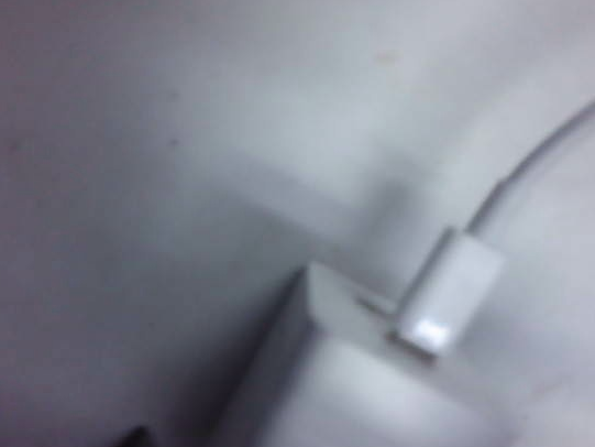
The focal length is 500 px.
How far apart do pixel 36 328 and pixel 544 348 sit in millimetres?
108

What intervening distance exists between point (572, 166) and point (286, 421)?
0.08 meters

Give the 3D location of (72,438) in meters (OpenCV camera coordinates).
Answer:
(-0.048, 0.046, 0.110)

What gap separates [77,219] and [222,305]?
1.32 inches

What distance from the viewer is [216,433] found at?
10.7 centimetres

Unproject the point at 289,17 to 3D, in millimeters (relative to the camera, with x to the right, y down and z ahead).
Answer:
(-1, -40, 98)

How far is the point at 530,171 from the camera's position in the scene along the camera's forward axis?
7.6cm

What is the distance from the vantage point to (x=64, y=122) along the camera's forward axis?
0.10 meters

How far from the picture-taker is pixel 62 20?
9.9 centimetres

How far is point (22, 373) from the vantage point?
0.11m

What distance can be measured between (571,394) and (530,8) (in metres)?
0.08

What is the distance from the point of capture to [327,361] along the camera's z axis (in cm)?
5.7

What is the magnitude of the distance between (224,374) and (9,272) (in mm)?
48

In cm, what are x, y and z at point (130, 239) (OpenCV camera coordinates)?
(-3.4, 0.3, 10.4)

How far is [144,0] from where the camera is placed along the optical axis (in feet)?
0.32

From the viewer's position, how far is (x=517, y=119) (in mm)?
100

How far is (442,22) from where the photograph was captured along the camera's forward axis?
9.8 cm

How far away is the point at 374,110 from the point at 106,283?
6.5 cm
